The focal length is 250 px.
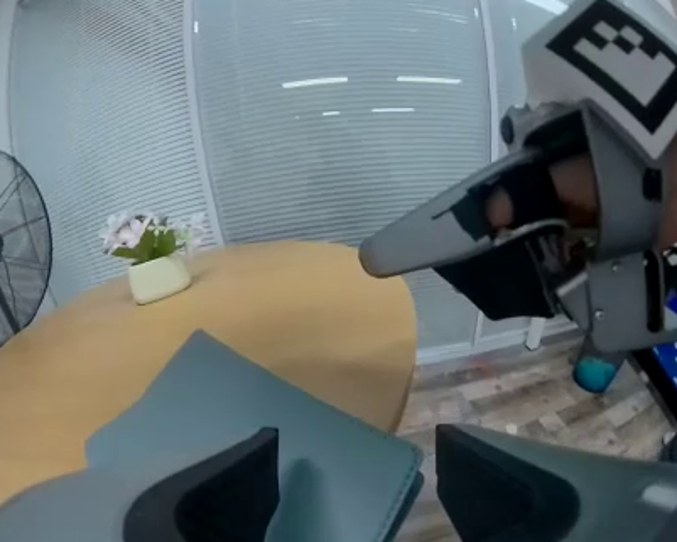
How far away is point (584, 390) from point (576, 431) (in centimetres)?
28.4

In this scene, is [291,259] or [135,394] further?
[291,259]

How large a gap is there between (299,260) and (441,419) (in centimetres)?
88.9

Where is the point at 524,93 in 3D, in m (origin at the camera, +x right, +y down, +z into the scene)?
(0.760, -0.788, 0.831)

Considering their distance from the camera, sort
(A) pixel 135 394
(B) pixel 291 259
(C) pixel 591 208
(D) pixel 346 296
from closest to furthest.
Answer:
(C) pixel 591 208
(A) pixel 135 394
(D) pixel 346 296
(B) pixel 291 259

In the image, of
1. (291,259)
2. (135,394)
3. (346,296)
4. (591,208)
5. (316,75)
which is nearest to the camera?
(591,208)

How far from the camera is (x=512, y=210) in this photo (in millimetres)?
96

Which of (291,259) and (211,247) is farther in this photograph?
(211,247)

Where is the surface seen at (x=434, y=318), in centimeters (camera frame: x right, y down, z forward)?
(44.6, 21.4, 111.5)

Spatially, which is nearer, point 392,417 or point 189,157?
point 392,417

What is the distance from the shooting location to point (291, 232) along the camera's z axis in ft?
3.229

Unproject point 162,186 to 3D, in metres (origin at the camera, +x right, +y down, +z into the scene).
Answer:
(-0.672, -0.337, 0.883)

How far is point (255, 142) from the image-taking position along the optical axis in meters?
0.874

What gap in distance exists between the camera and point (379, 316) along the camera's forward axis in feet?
0.999

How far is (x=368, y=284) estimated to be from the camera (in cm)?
40.3

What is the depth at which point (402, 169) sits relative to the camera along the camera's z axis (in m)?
0.934

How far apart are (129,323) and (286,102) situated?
839mm

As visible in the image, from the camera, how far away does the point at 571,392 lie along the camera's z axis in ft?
2.816

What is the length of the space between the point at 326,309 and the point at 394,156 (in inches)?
30.90

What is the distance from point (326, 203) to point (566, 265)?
2.972ft

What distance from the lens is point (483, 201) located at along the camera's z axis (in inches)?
3.93

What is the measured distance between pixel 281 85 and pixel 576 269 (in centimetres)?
102.7

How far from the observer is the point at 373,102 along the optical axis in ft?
2.790
